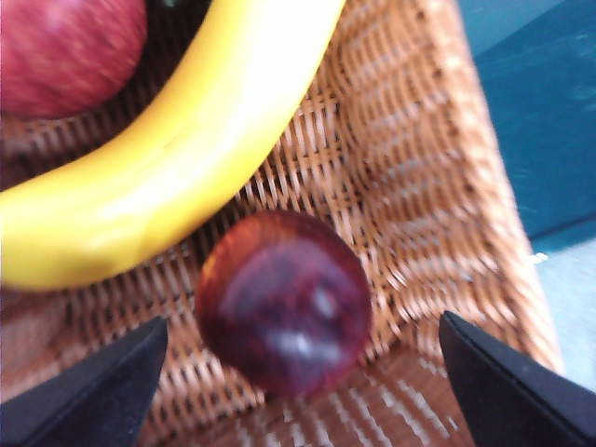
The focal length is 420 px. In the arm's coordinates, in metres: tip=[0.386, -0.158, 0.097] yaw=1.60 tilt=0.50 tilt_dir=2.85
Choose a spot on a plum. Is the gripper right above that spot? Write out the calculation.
Plum: at (284, 303)
Spot straight below the gripper: (308, 325)
Gap right in the image ≈ -0.007 m
Gap up in the image ≈ 0.006 m
Image right, in the arm's axes = (cos(yaw), sin(yaw)) = (cos(1.60), sin(1.60)) = (-0.029, 1.000)
Image up, in the arm's axes = (-sin(yaw), cos(yaw)) = (-1.000, -0.029)
Move = gap right · image right + gap up · image up = -0.007 · (-0.029, 1.000) + 0.006 · (-1.000, -0.029) = (-0.006, -0.007) m
Target = tip + move = (0.386, -0.158) + (-0.006, -0.007) = (0.380, -0.165) m
Length of the move = √((-0.006)² + (-0.007)²) = 0.009 m
Lined up (within 0.02 m)? 0.009 < 0.02, so yes
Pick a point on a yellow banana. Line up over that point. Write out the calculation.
Yellow banana: at (177, 158)
Spot straight below the gripper: (308, 325)
Gap right in the image ≈ -0.040 m
Gap up in the image ≈ 0.051 m
Image right, in the arm's axes = (cos(yaw), sin(yaw)) = (cos(1.60), sin(1.60)) = (-0.029, 1.000)
Image up, in the arm's axes = (-sin(yaw), cos(yaw)) = (-1.000, -0.029)
Move = gap right · image right + gap up · image up = -0.040 · (-0.029, 1.000) + 0.051 · (-1.000, -0.029) = (-0.050, -0.041) m
Target = tip + move = (0.386, -0.158) + (-0.050, -0.041) = (0.336, -0.199) m
Length of the move = √((-0.050)² + (-0.041)²) = 0.065 m
Lined up before moving (within 0.02 m)? 0.065 ≥ 0.02, so no
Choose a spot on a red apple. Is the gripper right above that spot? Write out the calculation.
Red apple: at (64, 51)
Spot straight below the gripper: (308, 325)
Gap right in the image ≈ -0.068 m
Gap up in the image ≈ 0.075 m
Image right, in the arm's axes = (cos(yaw), sin(yaw)) = (cos(1.60), sin(1.60)) = (-0.029, 1.000)
Image up, in the arm's axes = (-sin(yaw), cos(yaw)) = (-1.000, -0.029)
Move = gap right · image right + gap up · image up = -0.068 · (-0.029, 1.000) + 0.075 · (-1.000, -0.029) = (-0.073, -0.070) m
Target = tip + move = (0.386, -0.158) + (-0.073, -0.070) = (0.313, -0.228) m
Length of the move = √((-0.073)² + (-0.070)²) = 0.101 m
Lined up (within 0.02 m)? 0.101 ≥ 0.02, so no
